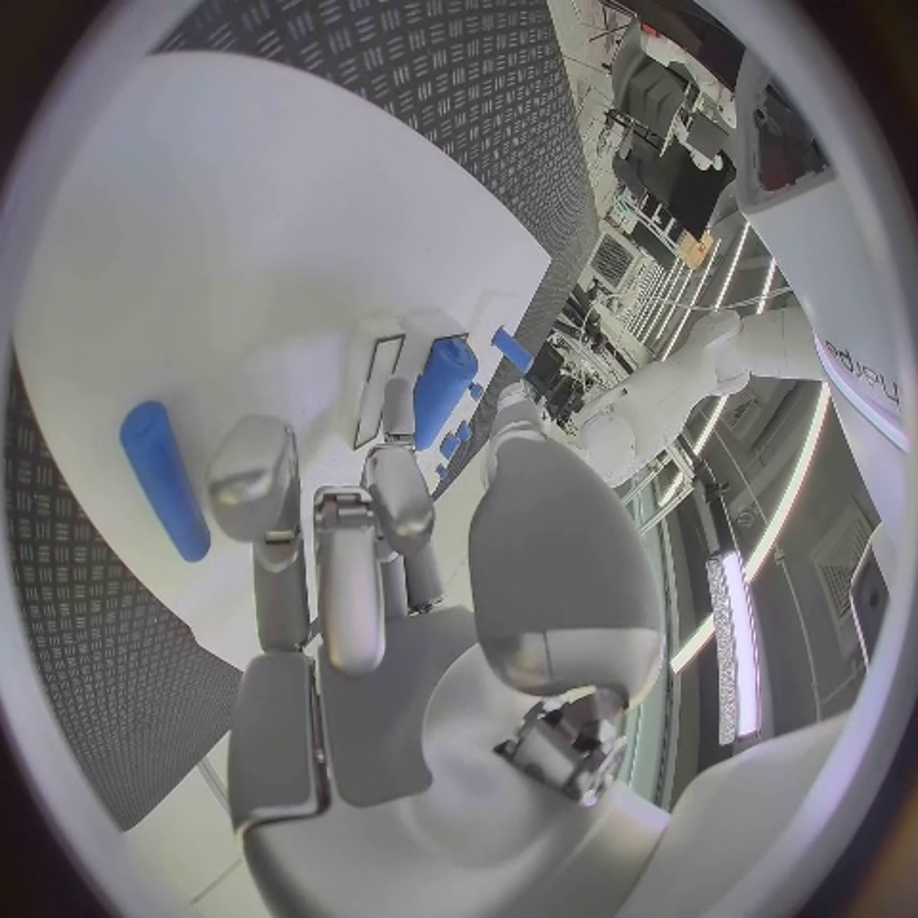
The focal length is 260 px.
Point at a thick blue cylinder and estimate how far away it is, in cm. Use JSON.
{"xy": [450, 368], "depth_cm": 13.2}
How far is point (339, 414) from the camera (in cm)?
12.0
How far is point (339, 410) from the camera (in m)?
0.118
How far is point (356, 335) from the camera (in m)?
0.100
